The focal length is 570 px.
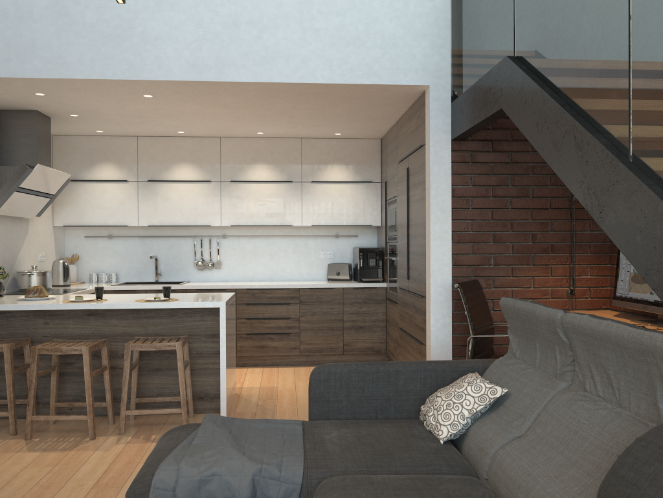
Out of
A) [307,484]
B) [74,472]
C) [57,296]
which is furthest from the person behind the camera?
[57,296]

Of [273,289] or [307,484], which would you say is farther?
[273,289]

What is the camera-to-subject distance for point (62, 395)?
4177 mm

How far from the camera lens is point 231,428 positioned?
250 cm

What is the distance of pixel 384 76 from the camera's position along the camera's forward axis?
414cm

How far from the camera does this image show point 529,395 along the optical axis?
2.35 m

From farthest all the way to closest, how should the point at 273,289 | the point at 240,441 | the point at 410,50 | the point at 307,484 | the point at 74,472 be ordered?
the point at 273,289, the point at 410,50, the point at 74,472, the point at 240,441, the point at 307,484

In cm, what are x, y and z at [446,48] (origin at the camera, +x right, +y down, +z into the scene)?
(83, -146, 417)

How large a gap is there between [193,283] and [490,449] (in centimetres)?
445

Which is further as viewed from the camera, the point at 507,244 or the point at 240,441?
the point at 507,244

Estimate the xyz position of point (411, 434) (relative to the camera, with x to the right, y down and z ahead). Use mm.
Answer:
(352, 817, 2528)

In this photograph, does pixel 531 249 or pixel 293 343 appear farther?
pixel 293 343

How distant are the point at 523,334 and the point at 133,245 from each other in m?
4.81

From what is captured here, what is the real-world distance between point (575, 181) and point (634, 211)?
0.43 meters

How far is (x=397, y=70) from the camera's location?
4.14m

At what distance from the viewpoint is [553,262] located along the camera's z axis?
167 inches

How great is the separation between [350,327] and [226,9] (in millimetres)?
3282

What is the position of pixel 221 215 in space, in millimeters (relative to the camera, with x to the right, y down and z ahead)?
(-1166, -354, 6102)

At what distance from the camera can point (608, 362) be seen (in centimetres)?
194

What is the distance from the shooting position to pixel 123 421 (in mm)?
3794

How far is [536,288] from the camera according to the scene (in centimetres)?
425

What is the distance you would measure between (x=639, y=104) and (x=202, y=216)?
4737 mm

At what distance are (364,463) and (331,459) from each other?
133 millimetres
